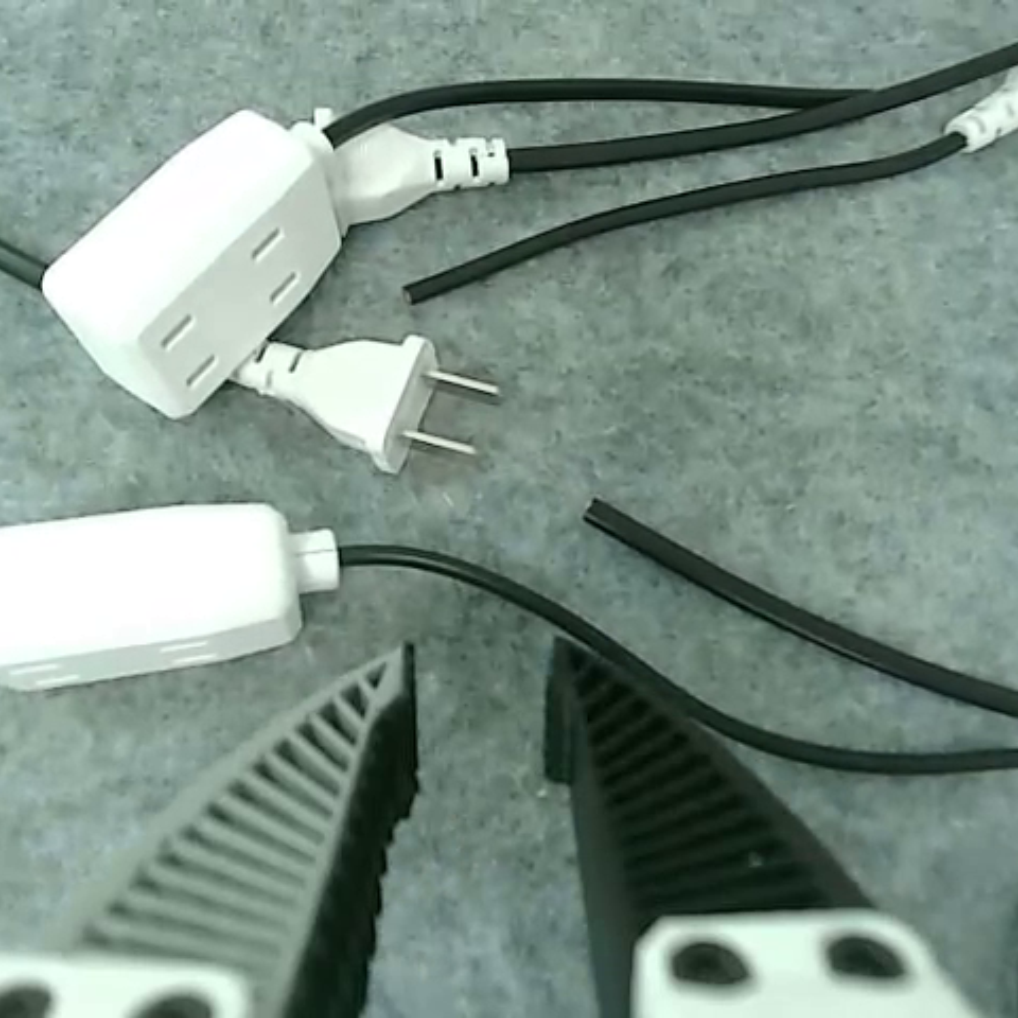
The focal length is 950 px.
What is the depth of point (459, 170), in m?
0.20
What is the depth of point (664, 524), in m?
0.19
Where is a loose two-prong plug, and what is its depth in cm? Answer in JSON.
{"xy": [372, 397], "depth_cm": 17.5}
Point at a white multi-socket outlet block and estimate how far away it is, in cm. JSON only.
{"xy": [191, 266], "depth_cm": 16.0}
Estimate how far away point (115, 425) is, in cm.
18.5
